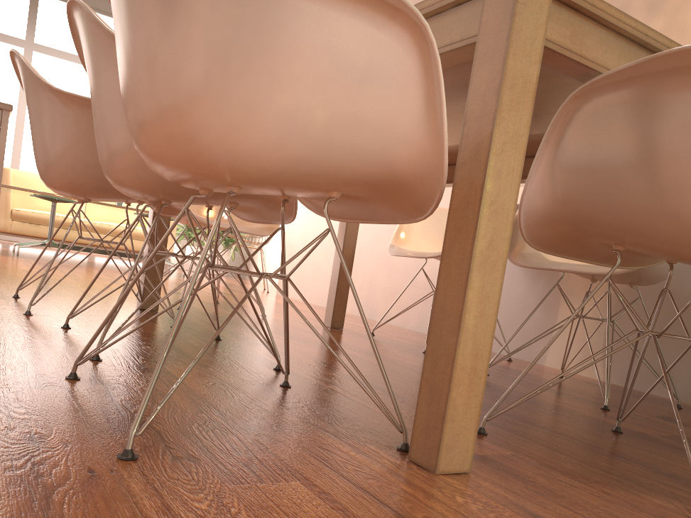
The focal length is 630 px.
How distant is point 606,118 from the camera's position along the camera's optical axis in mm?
1143

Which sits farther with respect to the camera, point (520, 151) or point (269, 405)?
point (269, 405)

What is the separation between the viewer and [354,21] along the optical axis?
944 mm

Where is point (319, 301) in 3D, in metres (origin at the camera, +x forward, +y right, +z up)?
(4.89, -0.21, -0.33)

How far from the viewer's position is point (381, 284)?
420 centimetres

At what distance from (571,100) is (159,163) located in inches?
29.3

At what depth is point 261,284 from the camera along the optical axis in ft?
23.7

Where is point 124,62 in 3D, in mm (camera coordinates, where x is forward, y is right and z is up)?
(1035, -353, 312)

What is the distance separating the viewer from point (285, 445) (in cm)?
101

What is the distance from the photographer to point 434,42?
38.2 inches

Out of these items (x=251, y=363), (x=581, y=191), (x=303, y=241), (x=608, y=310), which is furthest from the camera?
(x=303, y=241)

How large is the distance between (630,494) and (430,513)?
44 centimetres

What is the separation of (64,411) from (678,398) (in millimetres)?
2039

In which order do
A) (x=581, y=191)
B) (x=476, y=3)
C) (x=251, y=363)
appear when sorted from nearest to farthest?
(x=476, y=3) < (x=581, y=191) < (x=251, y=363)

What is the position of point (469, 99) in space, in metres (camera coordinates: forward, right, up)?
(1.04, 0.20, 0.26)

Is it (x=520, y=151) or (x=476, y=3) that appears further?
(x=476, y=3)

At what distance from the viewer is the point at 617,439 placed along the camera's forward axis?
4.83ft

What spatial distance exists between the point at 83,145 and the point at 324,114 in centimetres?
142

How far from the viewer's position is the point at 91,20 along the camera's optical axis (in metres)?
1.57

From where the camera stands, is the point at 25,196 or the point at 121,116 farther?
the point at 25,196

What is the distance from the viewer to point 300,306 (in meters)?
4.49

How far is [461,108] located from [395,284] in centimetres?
239

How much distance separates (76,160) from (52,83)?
273 inches
